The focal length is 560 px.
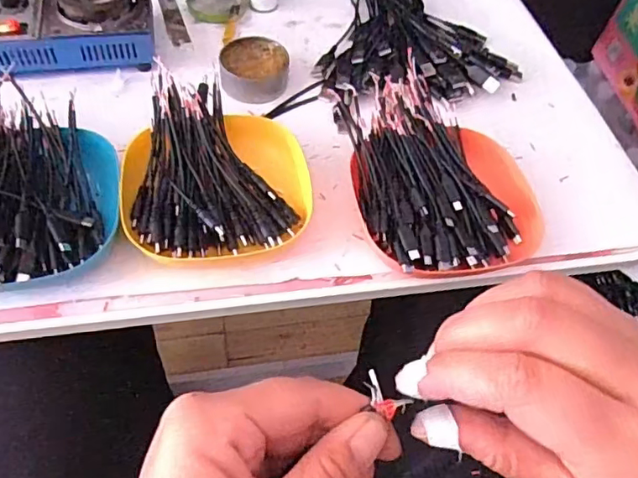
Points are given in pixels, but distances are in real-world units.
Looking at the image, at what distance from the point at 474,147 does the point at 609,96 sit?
67.7cm

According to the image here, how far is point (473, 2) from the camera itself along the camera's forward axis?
625mm

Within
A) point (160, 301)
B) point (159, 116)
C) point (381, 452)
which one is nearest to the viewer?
point (381, 452)

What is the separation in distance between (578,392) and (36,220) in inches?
13.65

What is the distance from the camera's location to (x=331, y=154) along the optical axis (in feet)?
1.591

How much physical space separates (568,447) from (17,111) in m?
0.435

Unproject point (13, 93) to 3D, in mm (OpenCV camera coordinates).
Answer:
(-242, -115, 434)

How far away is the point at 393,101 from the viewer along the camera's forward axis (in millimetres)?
457

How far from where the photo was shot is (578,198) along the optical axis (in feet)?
1.562

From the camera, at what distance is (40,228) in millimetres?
377

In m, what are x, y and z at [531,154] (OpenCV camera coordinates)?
(0.190, -0.076, 0.506)

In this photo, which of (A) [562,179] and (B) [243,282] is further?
(A) [562,179]

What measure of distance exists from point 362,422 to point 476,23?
1.690 ft

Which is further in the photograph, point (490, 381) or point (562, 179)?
point (562, 179)

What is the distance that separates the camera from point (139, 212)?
0.407 metres

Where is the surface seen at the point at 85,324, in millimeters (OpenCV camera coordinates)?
(-161, 59, 381)

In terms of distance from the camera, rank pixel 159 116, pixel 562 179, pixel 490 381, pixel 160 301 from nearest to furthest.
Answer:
pixel 490 381 → pixel 160 301 → pixel 159 116 → pixel 562 179

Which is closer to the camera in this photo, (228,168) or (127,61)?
(228,168)

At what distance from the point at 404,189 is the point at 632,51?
75.0 centimetres

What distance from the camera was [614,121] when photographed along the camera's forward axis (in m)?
0.986

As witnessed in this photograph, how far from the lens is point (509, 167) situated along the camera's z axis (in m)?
0.452

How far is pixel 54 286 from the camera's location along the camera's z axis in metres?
0.377

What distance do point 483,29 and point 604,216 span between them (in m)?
0.246
